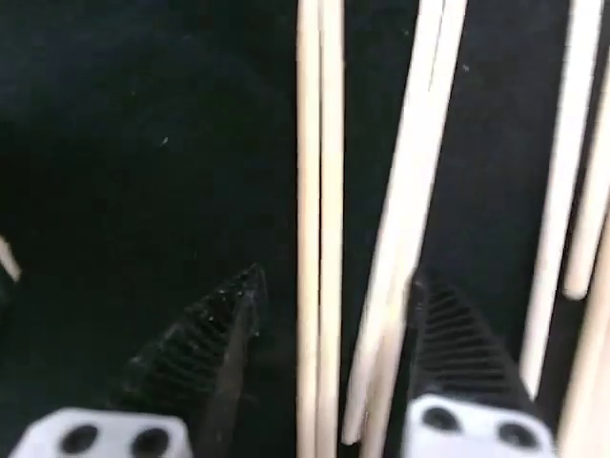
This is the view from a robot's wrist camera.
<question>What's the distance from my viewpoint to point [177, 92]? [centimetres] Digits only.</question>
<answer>11.8</answer>
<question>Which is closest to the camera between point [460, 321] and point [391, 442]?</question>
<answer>point [460, 321]</answer>
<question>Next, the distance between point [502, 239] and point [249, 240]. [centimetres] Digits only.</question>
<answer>7.2</answer>
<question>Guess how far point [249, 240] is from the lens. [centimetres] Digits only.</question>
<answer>12.4</answer>
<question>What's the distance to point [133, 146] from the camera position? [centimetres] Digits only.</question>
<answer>12.1</answer>
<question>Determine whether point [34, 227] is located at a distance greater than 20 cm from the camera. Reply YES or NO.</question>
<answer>NO</answer>
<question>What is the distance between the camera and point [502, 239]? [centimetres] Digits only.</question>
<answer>12.3</answer>
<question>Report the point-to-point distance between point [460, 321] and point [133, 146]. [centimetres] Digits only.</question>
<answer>9.9</answer>
